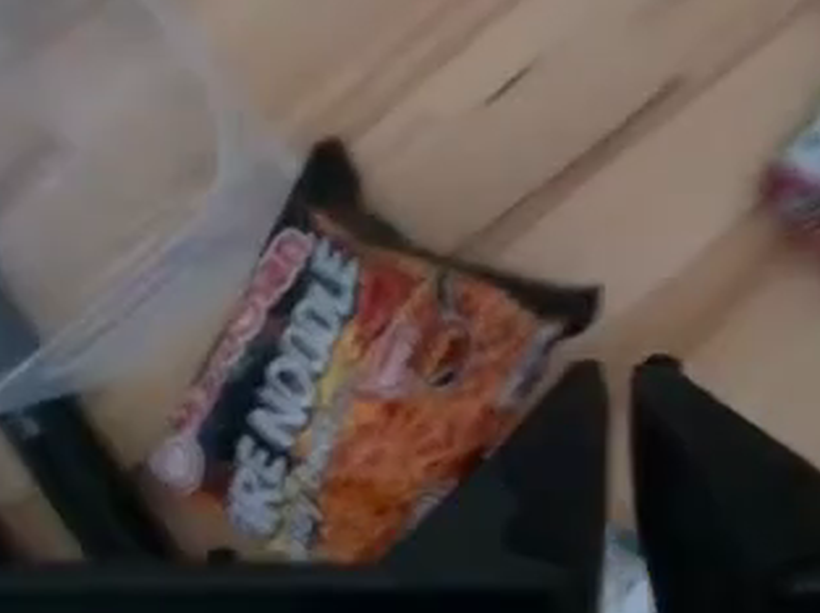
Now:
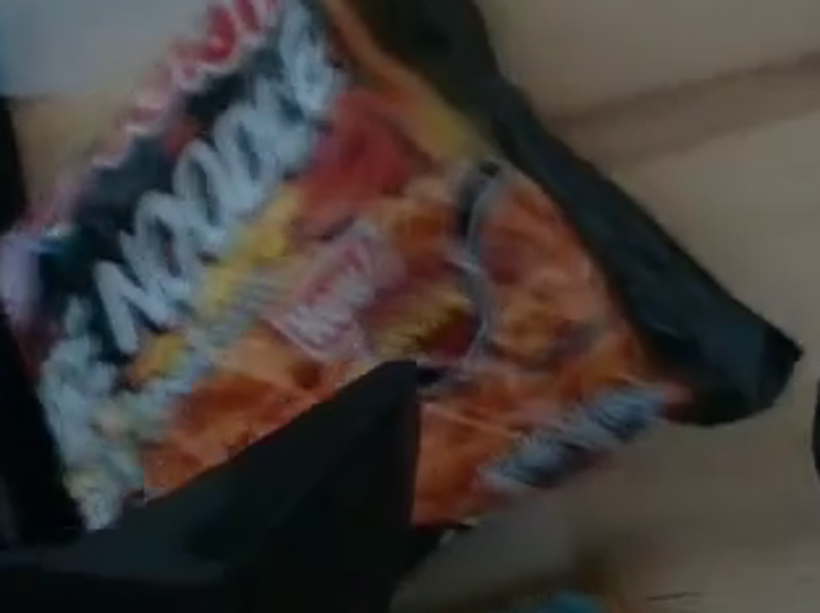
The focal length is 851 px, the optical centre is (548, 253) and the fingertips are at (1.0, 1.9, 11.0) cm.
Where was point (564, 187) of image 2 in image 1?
[479, 269]
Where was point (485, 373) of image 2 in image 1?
[480, 358]
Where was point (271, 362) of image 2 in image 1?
[370, 411]
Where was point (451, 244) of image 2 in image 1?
[441, 309]
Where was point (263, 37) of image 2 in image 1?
[302, 265]
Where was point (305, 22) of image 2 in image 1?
[328, 246]
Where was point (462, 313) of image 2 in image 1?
[455, 338]
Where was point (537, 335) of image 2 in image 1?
[495, 329]
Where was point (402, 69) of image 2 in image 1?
[385, 249]
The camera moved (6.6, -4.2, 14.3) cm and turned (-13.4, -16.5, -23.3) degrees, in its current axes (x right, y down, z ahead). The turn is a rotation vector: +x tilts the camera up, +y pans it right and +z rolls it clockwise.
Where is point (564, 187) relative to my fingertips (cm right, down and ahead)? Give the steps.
Same point in image 1: (479, 269)
Lens distortion: small
Without the rotation = (479, 269) rotated by (13.4, 16.5, 23.3) degrees = (763, 91)
Parallax in x = 763 - 564 = 199 px
Pixels from centre = 763 - 548 = 215 px
Depth = (focal length * move right - pixels from centre * move ahead) / parallax = (851 * 6.6 - 215 * 14.3) / 199 = (5616.6 - 3074.5) / 199 = 2542.1 / 199 = 12.8 cm
Right of the camera = (x - centre x) * depth / focal length = (564 - 548) * 12.8 / 851 = 0.2 cm
Down from the camera = (y - centre y) * depth / focal length = (187 - 253) * 12.8 / 851 = -1.0 cm
From the fingertips = (right, down, depth) - fingertips = (0.2, -1.0, 12.8) - (1.0, 1.9, 11.0) = (-0.8, -2.9, 1.8) cm
Is that point where the fingertips would close? no
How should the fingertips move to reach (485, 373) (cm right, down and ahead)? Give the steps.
Same point in image 1: (480, 358)
Lens distortion: small
Without the rotation = (480, 358) rotated by (13.4, 16.5, 23.3) degrees = (726, 177)
Parallax in x = 726 - 485 = 241 px
Pixels from centre = 726 - 548 = 178 px
Depth = (focal length * move right - pixels from centre * move ahead) / parallax = (851 * 6.6 - 178 * 14.3) / 241 = (5616.6 - 2545.4) / 241 = 3071.2 / 241 = 12.7 cm
Right of the camera = (x - centre x) * depth / focal length = (485 - 548) * 12.7 / 851 = -0.9 cm
Down from the camera = (y - centre y) * depth / focal length = (373 - 253) * 12.7 / 851 = 1.8 cm
From the fingertips = (right, down, depth) - fingertips = (-0.9, 1.8, 12.7) - (1.0, 1.9, 11.0) = (-1.9, -0.1, 1.7) cm
Is that point where the fingertips would close? no
